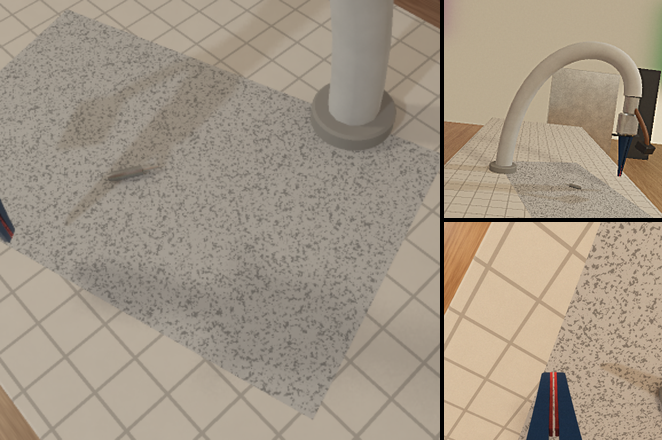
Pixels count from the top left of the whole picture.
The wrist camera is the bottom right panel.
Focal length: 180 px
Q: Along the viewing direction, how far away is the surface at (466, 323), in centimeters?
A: approx. 14.4 cm
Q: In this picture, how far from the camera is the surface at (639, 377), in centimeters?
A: approx. 17.3 cm
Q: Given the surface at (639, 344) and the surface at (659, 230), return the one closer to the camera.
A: the surface at (659, 230)
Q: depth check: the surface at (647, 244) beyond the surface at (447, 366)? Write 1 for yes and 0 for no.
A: 0
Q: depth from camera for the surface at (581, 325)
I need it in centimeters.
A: approx. 15.0 cm
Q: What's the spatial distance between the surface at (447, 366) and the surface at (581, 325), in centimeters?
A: approx. 12.2 cm
